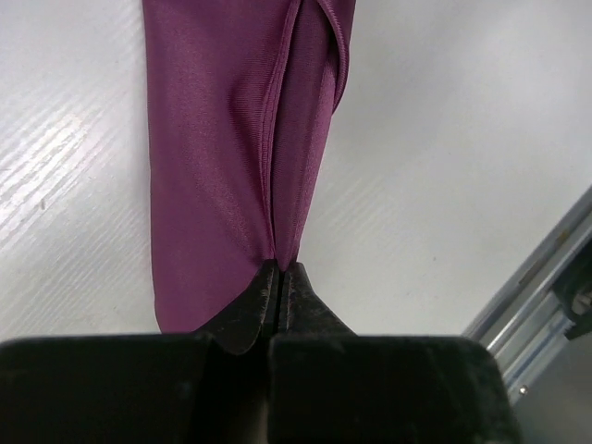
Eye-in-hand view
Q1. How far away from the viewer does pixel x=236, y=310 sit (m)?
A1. 0.091 m.

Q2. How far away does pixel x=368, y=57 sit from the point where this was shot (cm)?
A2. 19.1 cm.

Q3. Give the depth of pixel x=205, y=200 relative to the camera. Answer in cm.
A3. 16.6 cm.

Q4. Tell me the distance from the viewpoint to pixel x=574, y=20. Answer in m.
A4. 0.238 m.

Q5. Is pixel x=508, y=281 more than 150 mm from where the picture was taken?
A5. Yes.

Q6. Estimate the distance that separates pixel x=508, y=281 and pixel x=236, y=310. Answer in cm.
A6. 27.6 cm.

